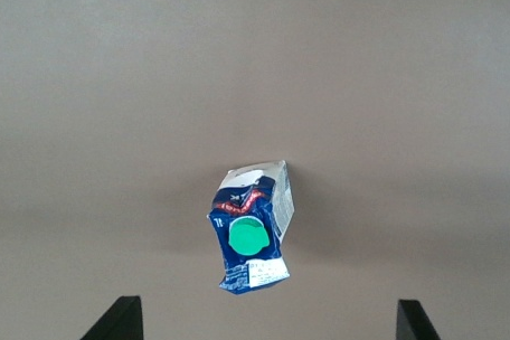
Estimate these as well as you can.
**Question:** how far is the round green cap near [248, 235] away from the gripper tips
**Answer:** Around 21.1 cm

